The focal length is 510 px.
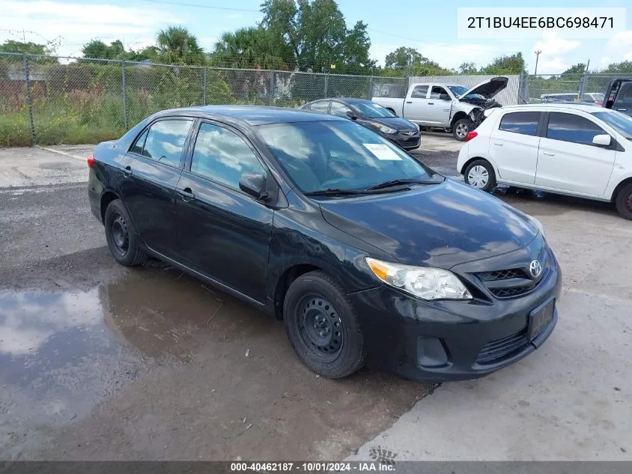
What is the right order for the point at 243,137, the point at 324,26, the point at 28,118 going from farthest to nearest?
the point at 324,26 > the point at 28,118 > the point at 243,137

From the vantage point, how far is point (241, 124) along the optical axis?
385cm

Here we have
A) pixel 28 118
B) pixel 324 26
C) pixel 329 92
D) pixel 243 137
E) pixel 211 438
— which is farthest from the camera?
pixel 324 26

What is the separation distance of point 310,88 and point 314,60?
3862 centimetres

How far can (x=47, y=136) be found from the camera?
12.7 metres

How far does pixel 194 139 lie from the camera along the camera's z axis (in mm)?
4153

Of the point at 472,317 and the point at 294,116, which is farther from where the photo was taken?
the point at 294,116

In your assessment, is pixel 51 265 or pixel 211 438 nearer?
pixel 211 438

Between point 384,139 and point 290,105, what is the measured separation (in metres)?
14.3

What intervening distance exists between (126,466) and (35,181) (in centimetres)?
754

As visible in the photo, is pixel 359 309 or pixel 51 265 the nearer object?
pixel 359 309

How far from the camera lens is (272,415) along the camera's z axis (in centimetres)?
292

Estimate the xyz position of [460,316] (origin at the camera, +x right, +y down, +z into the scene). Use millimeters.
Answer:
(782, 431, 2775)

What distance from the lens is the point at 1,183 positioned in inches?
330

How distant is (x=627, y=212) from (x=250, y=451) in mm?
6787

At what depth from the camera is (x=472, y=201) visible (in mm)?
3753

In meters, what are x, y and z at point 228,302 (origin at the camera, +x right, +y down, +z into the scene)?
(-0.75, 0.56, 4.38)

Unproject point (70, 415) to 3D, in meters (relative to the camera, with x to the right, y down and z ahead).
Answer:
(-1.38, 1.01, 2.88)

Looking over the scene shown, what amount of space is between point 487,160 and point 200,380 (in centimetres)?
673

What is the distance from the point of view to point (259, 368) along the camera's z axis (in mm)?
3407

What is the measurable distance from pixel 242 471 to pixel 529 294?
1.91 metres

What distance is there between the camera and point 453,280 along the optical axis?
284cm

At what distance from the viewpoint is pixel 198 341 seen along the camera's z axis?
12.3 feet
